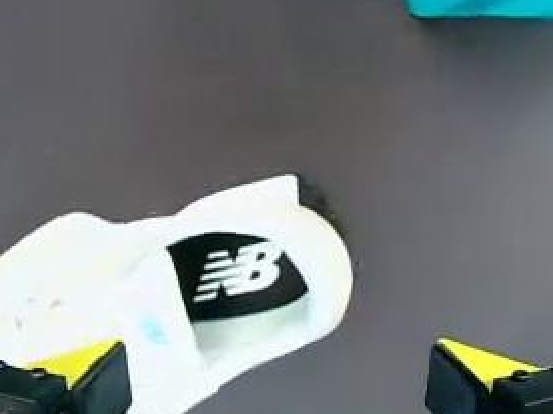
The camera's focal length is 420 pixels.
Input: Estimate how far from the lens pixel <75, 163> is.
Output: I'd say 27.6 cm.
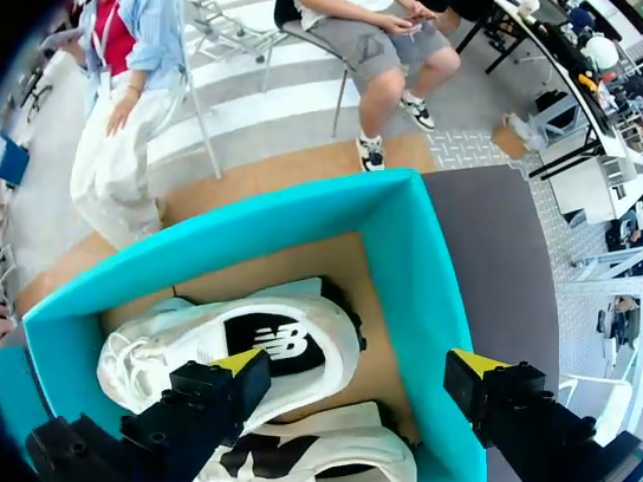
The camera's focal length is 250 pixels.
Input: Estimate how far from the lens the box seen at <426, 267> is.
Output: I'd say 13.7 cm.
